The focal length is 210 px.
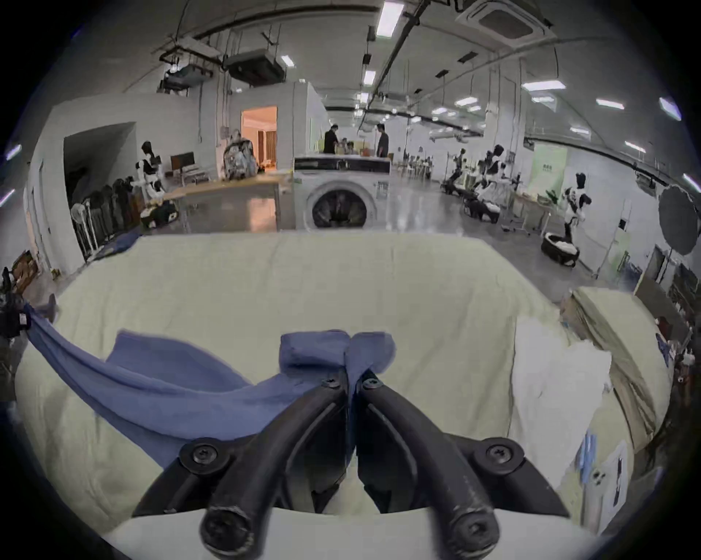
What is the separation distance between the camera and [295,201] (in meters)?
1.22

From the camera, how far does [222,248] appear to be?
632 mm

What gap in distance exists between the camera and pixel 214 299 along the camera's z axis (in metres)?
0.41

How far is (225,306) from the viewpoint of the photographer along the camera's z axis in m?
0.40

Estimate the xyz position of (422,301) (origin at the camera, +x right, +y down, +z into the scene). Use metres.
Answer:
(0.161, 0.049, 0.445)

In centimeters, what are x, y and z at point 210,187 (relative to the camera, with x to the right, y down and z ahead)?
(-78.3, -52.0, 92.0)

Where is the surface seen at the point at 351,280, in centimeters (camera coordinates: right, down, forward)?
(0.3, 0.2, 50.2)

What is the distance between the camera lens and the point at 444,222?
121.99 inches

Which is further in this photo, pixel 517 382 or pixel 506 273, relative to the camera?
pixel 506 273

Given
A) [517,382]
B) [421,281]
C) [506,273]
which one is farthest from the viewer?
[506,273]

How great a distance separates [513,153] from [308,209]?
21.615ft

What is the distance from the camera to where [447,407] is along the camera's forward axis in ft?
0.80

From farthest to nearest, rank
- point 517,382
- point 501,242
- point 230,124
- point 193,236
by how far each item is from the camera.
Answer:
point 230,124 > point 501,242 > point 193,236 > point 517,382

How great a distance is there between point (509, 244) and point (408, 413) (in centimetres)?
351.0

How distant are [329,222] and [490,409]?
1.31 meters

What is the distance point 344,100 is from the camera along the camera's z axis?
527.9 cm

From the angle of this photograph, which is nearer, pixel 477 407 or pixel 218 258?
pixel 477 407

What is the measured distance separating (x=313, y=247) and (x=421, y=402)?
1.754 feet

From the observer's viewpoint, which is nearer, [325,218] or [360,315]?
[360,315]

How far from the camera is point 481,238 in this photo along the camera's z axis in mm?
2629

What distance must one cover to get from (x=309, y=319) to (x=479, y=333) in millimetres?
347

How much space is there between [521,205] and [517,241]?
7.168ft

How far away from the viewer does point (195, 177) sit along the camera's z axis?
388.4cm
